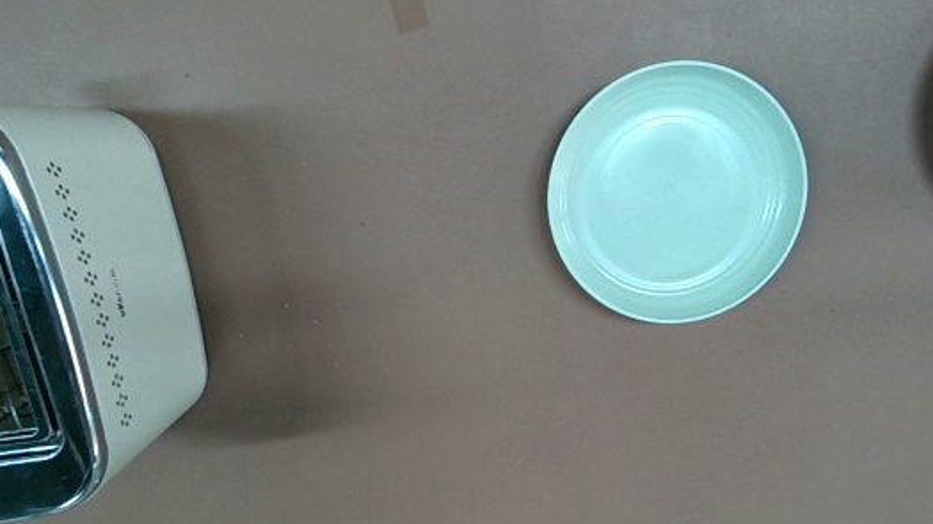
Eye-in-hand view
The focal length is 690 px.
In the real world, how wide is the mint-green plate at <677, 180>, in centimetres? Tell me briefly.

In reality, the mint-green plate at <677, 180> is 20.0 cm wide.

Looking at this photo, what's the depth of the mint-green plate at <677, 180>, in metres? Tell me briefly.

The mint-green plate at <677, 180> lies at roughly 0.539 m from the camera.

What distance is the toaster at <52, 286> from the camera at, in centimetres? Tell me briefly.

The toaster at <52, 286> is at a depth of 38.3 cm.

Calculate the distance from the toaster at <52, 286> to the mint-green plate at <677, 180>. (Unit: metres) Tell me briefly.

The toaster at <52, 286> and the mint-green plate at <677, 180> sit about 0.432 m from each other.

